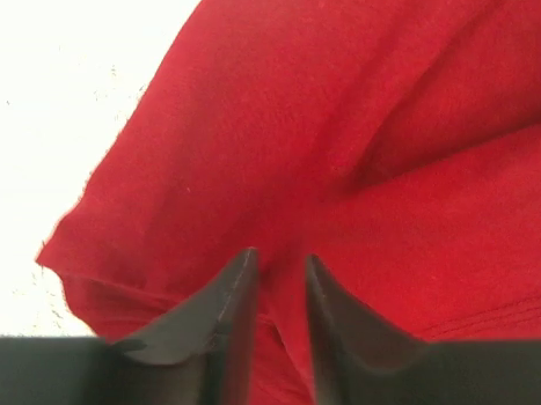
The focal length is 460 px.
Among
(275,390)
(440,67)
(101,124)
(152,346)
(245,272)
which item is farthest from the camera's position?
(275,390)

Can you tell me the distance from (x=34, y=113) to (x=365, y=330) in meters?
0.18

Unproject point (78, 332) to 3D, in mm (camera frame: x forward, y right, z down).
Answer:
(230, -97, 66)

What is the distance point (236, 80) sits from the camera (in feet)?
0.57

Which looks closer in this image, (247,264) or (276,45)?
(247,264)

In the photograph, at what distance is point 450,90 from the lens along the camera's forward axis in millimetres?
172

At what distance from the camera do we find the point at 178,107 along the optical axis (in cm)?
17.9

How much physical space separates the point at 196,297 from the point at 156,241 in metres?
0.10

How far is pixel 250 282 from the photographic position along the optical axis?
0.382ft

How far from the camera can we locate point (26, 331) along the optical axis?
0.23 meters

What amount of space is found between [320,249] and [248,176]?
4.4 cm

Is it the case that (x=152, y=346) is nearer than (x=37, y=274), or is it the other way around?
(x=152, y=346)

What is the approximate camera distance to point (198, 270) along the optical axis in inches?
7.87

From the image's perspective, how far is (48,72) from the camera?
191mm

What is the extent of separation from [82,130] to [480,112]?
6.46 inches

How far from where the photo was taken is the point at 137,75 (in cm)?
18.7

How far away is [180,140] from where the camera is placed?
0.18 m

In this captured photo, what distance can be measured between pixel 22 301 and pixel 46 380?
226mm

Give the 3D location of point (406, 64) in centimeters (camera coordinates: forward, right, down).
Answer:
(16.8, 5.0, -5.1)

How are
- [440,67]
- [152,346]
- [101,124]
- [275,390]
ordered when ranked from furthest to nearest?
[275,390] → [101,124] → [440,67] → [152,346]

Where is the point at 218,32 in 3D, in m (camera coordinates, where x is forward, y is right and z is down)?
(0.170, -0.019, -0.063)

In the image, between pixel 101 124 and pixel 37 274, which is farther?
pixel 37 274

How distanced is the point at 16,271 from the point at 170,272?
0.08m
